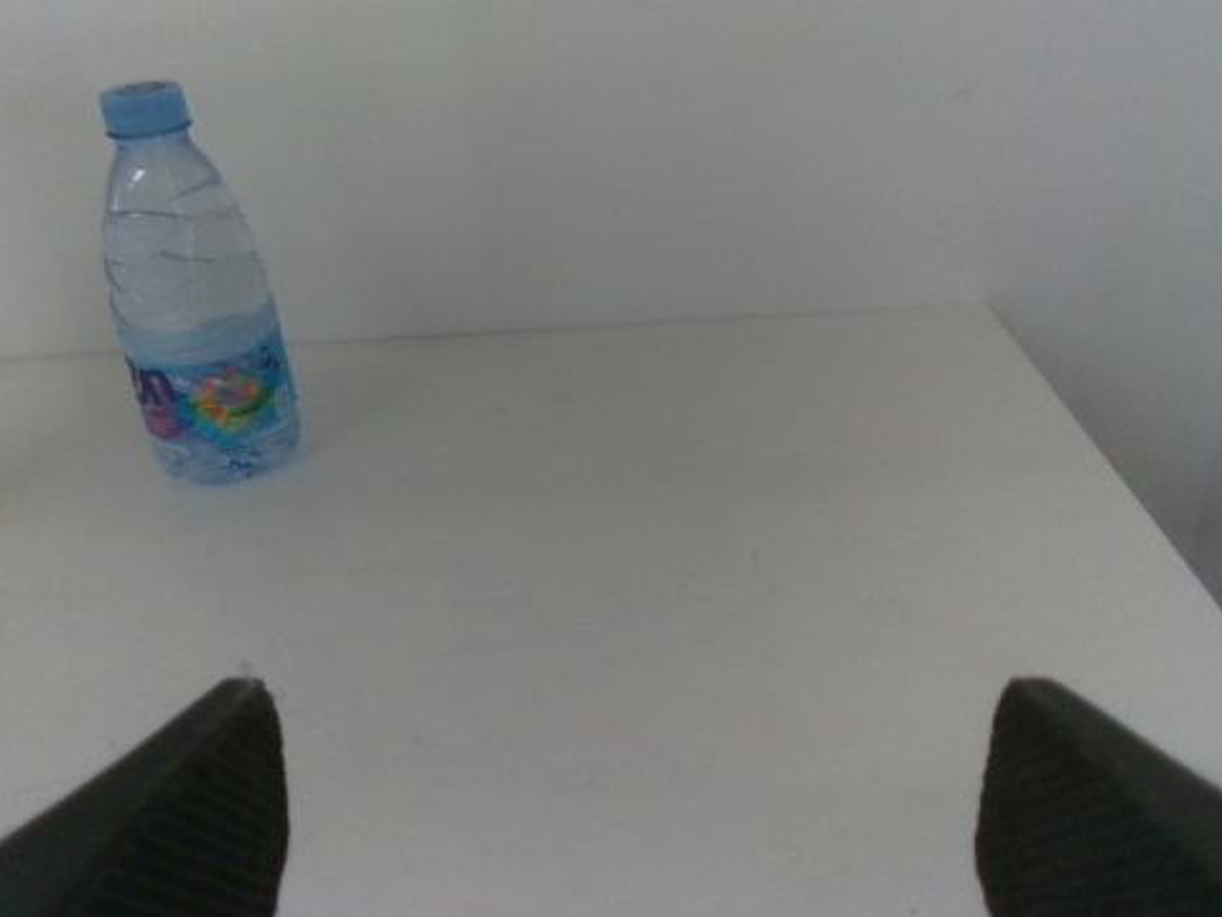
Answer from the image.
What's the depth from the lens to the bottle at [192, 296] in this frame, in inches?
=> I'd say 18.8in.
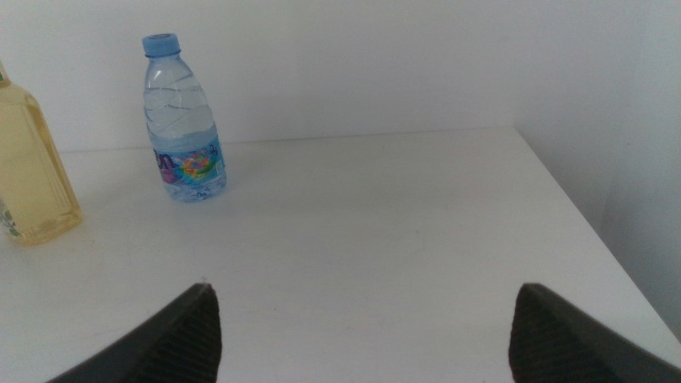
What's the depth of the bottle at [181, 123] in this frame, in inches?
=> I'd say 18.8in.
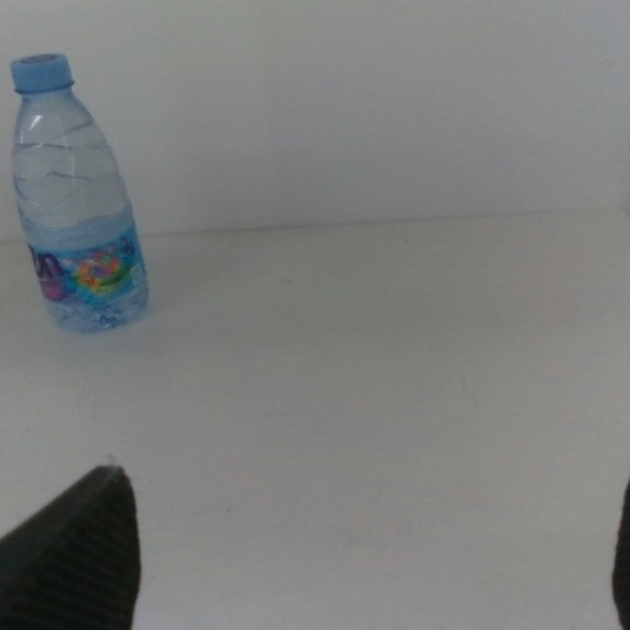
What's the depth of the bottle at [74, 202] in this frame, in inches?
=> I'd say 18.7in.
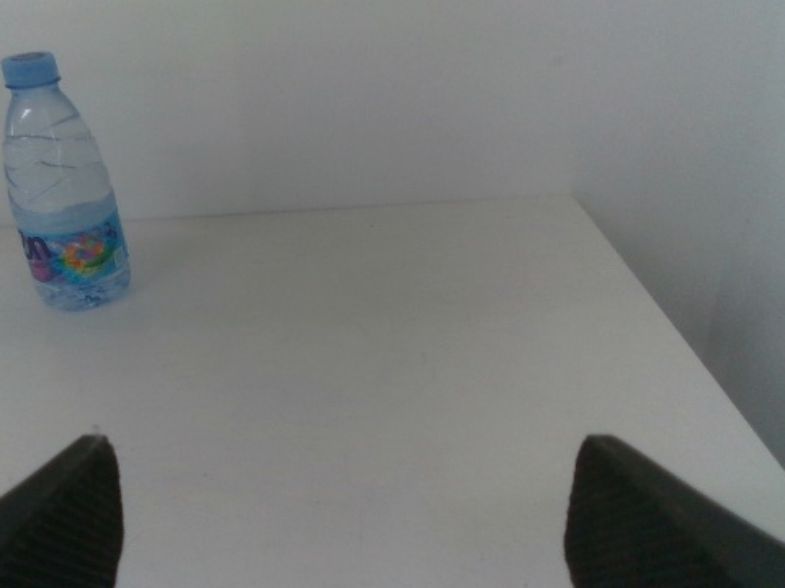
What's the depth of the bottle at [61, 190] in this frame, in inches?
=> I'd say 18.7in.
